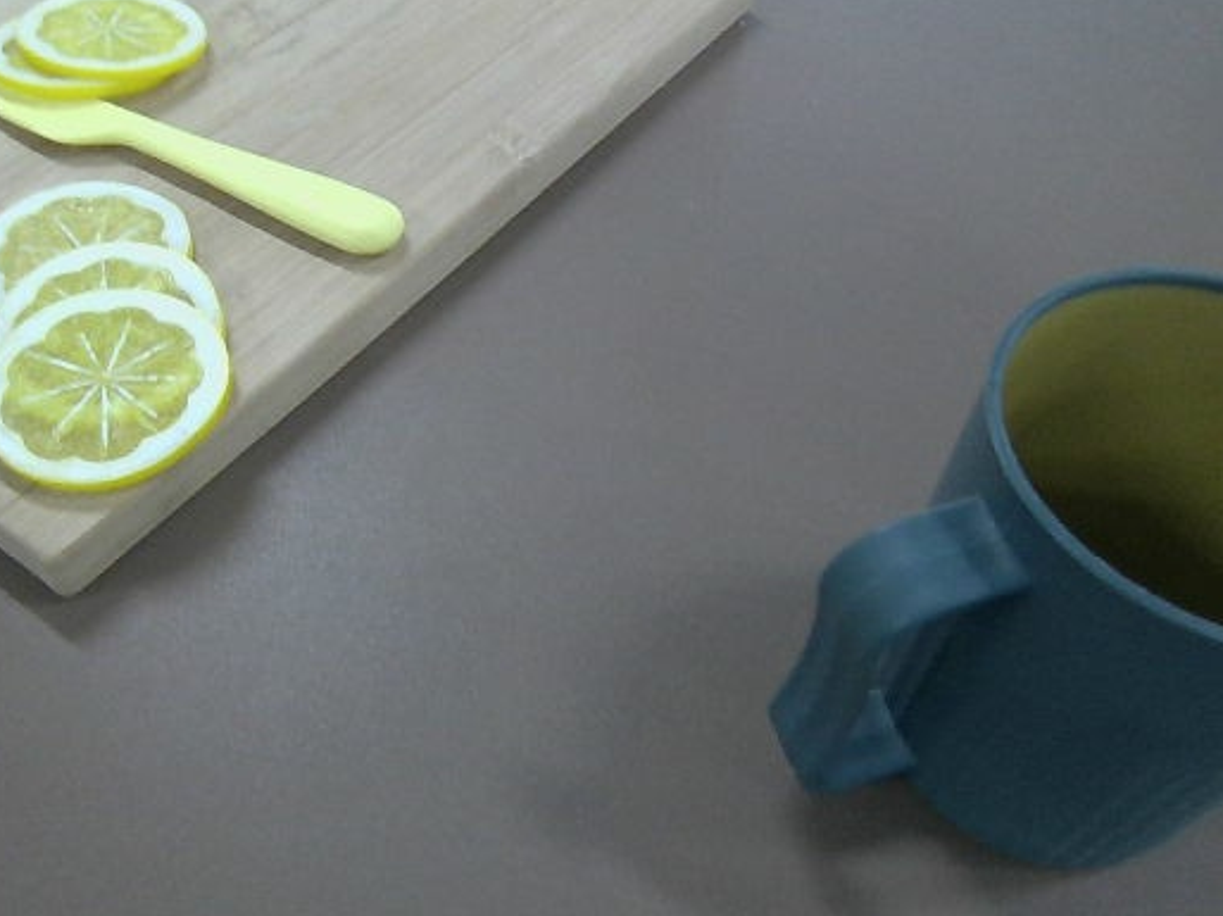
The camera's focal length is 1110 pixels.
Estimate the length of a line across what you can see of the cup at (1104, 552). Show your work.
Physical size ≈ 12.0 cm
Edges: (1006, 853), (1195, 274)
Size in pixels = √((1195 - 1006)² + (853 - 274)²) = 609 px
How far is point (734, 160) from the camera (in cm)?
37.1
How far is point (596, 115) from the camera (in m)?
0.362
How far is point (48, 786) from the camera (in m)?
0.234
